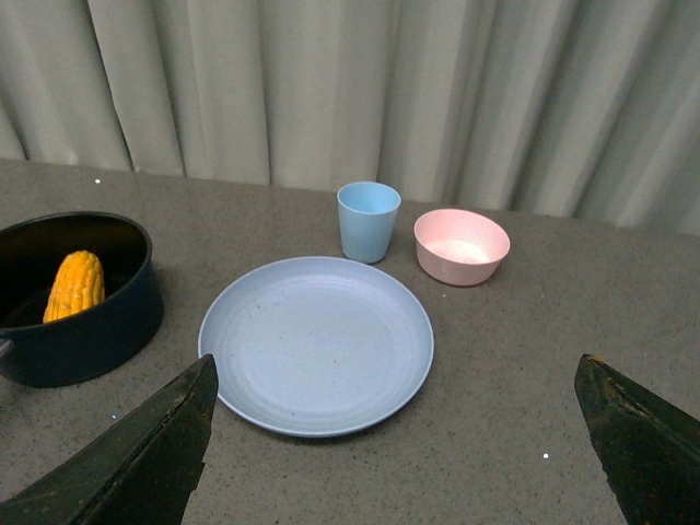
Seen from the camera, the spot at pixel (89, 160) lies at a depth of 71 cm.
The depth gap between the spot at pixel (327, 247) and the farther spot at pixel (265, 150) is 10 cm.
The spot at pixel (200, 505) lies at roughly 32 cm from the camera.
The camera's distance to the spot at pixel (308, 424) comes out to 37 cm.
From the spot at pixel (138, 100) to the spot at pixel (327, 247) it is 36 cm.
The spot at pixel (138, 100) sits 63 cm from the camera.
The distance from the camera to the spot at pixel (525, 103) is 61 cm.
